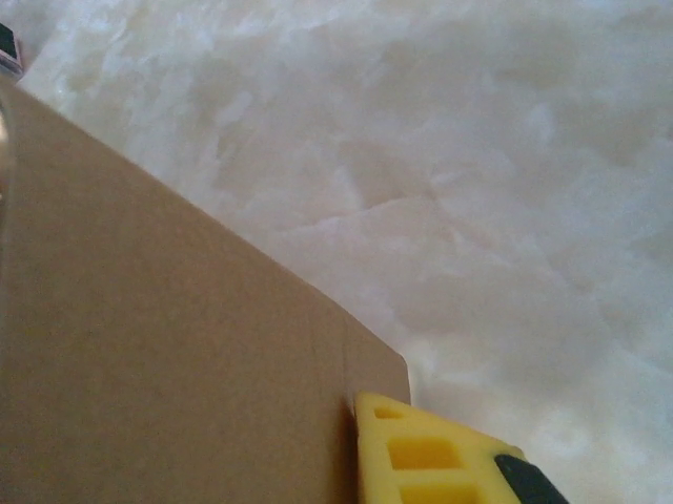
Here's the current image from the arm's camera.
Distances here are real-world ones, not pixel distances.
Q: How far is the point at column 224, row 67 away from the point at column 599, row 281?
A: 22.4 cm.
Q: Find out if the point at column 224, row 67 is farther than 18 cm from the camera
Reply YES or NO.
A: YES.
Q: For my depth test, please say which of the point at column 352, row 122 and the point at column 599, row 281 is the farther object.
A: The point at column 352, row 122.
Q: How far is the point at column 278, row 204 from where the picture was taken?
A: 20.4 cm.
